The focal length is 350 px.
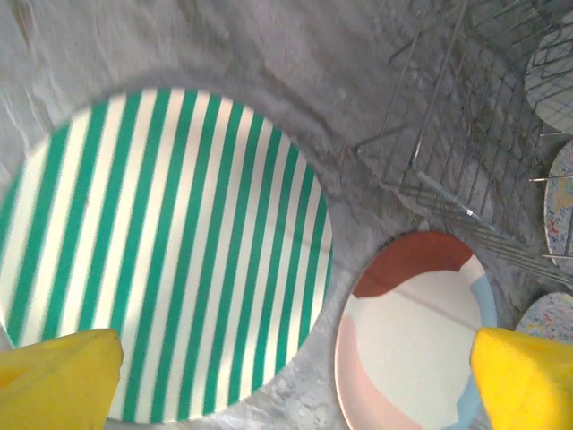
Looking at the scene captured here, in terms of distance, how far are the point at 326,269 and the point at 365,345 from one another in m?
0.095

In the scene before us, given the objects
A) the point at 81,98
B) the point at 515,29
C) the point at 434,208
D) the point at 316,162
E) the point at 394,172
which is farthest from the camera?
the point at 515,29

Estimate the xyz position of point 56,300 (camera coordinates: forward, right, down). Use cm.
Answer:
(23.2, -15.6, 5.7)

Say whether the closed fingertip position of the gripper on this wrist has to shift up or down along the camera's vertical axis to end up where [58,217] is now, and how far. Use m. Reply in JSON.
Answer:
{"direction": "up", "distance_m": 0.034}

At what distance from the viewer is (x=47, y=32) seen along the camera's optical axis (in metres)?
0.238

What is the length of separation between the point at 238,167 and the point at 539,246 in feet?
1.568

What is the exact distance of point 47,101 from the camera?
23.6cm

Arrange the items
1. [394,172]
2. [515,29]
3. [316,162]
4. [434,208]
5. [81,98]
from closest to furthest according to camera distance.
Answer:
[81,98], [316,162], [394,172], [434,208], [515,29]

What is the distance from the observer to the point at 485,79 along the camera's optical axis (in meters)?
0.466

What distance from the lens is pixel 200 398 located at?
275 mm

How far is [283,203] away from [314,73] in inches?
5.23

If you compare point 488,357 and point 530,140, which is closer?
point 488,357

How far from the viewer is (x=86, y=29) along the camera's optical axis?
24.8 cm

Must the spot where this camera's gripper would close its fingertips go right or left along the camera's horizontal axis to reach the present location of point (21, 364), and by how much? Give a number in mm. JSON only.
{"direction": "left", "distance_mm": 56}

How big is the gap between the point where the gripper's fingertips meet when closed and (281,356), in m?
0.233

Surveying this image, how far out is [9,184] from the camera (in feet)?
0.728

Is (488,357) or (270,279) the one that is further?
(270,279)

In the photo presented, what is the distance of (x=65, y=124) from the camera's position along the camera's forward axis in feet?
0.777

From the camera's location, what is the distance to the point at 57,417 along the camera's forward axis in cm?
7.1

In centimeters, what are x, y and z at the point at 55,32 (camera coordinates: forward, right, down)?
(24.0, -16.2, -12.6)

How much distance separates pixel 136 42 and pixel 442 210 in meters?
0.359

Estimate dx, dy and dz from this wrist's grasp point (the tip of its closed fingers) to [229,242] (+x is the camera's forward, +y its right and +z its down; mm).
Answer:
(197, -52, -13)

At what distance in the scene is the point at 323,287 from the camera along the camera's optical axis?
33.3cm

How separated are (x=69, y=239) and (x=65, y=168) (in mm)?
48

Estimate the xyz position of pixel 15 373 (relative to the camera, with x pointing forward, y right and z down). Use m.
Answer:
(0.070, -0.055, 0.032)

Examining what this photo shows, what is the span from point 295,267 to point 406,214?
15.1 cm

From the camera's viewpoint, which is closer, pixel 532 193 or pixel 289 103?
pixel 289 103
